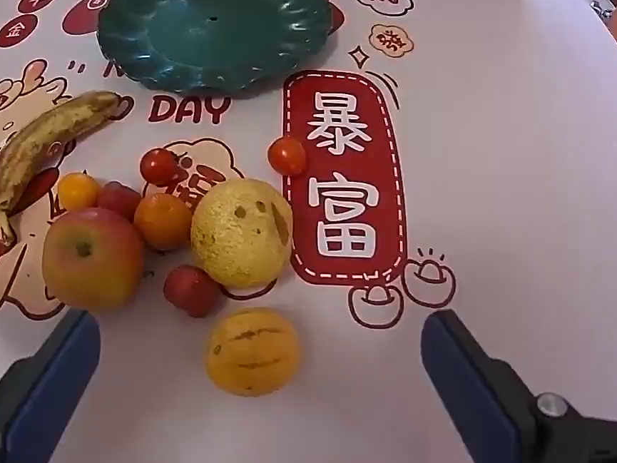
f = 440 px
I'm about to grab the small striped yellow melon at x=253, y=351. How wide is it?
0.053 m

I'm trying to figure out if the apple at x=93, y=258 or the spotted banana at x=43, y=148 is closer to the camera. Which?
the apple

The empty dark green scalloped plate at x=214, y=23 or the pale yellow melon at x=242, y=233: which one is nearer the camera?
the pale yellow melon

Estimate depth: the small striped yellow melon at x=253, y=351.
0.218 m

